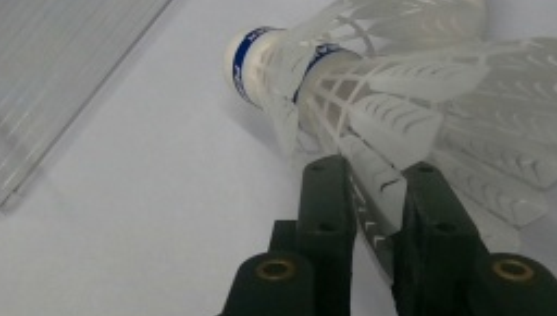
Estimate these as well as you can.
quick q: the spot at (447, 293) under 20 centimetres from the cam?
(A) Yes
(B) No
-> (A) Yes
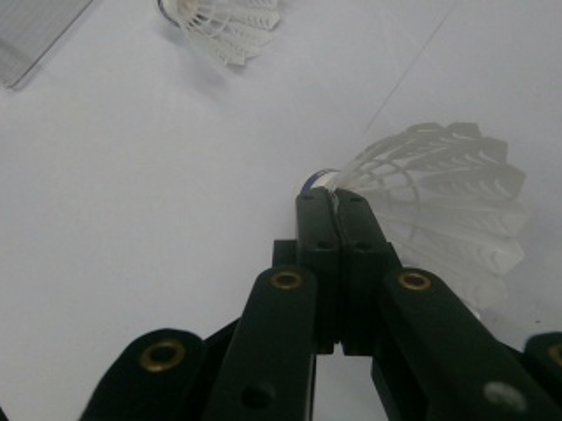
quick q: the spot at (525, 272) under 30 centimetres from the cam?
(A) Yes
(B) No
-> (A) Yes
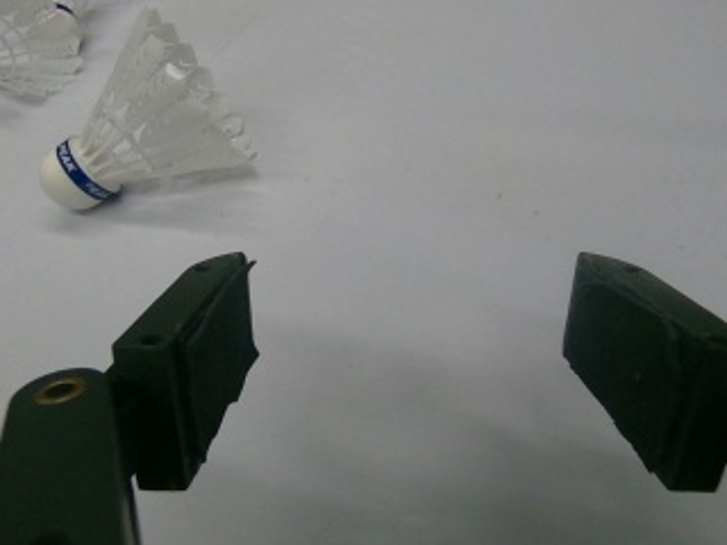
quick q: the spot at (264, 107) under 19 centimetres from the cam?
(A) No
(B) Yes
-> (A) No
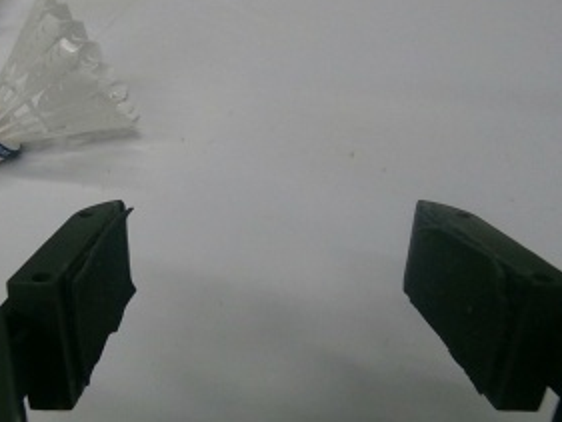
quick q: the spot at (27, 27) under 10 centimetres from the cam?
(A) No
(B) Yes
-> (A) No
